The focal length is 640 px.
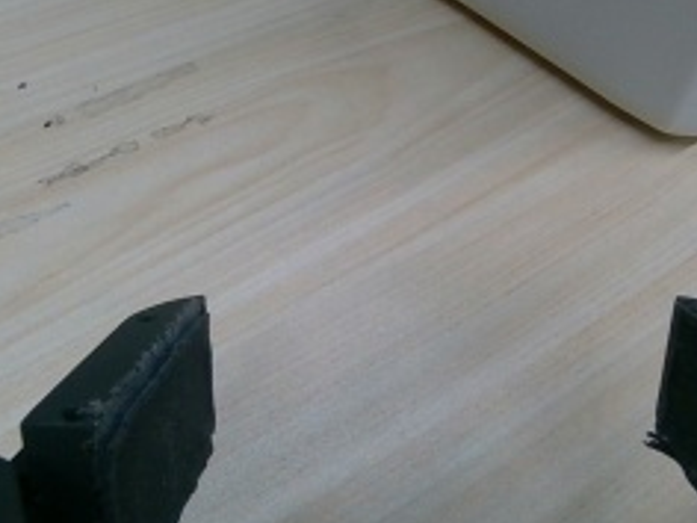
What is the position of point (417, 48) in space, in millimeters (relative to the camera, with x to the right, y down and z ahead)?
(23, -70, 215)

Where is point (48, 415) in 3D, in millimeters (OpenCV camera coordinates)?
(-31, 16, 66)

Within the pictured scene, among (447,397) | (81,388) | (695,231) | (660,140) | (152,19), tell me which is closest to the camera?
(81,388)

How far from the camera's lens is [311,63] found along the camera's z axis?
21.3cm

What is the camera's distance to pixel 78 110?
0.202 metres

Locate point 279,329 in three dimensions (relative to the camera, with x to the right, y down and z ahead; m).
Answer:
(-0.016, 0.016, 0.150)

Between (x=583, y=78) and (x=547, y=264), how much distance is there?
0.066 meters

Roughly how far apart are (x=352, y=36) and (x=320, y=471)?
150 millimetres

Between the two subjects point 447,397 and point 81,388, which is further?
point 447,397

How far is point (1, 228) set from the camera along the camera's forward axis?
0.173 meters

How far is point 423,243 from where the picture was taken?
0.539ft

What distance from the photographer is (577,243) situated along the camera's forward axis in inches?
6.39

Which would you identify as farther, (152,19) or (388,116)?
(152,19)

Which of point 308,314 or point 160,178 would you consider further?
point 160,178

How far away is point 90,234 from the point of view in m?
0.171

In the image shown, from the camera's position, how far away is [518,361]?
5.61 inches

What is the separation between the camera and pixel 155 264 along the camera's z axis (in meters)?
0.164

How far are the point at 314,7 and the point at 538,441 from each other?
0.172 m

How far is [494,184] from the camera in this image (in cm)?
17.6

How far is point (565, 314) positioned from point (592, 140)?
6.3cm

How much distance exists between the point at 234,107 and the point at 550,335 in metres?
0.117

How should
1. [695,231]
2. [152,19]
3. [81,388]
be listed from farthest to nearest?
[152,19], [695,231], [81,388]

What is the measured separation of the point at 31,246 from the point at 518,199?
0.128 meters
